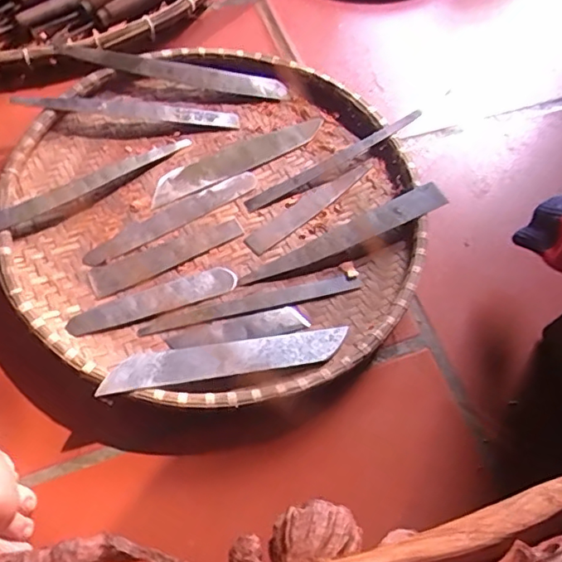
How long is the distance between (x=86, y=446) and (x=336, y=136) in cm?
33.7

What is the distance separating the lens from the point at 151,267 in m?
0.455

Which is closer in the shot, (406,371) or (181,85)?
(406,371)

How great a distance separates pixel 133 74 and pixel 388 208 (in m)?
0.260

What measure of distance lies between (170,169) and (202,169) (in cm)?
2.8

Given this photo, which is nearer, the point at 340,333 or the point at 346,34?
the point at 340,333

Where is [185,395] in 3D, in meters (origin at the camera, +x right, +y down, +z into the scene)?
(-0.066, 0.079, 0.388)

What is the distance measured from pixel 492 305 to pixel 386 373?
0.370 feet

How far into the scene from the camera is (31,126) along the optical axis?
47.3 centimetres

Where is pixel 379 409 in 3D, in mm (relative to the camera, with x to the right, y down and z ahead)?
(73, 96, 423)

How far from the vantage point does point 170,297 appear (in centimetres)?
44.3

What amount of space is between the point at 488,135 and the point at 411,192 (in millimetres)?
124

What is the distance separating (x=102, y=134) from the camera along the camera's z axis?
503mm

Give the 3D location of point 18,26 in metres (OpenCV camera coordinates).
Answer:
(-0.244, -0.237, 0.525)

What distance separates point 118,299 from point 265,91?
9.56 inches

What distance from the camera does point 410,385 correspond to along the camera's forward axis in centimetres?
42.8

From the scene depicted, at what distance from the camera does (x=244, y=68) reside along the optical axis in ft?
1.760

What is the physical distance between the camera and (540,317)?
1.479 feet

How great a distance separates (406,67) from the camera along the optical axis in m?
0.700

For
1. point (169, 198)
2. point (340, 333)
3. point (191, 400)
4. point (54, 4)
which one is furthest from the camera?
point (54, 4)

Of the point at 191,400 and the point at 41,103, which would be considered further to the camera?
the point at 41,103

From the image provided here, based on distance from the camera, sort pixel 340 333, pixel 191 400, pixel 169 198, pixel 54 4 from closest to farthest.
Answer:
pixel 191 400
pixel 340 333
pixel 169 198
pixel 54 4

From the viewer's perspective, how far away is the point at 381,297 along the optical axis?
17.83 inches
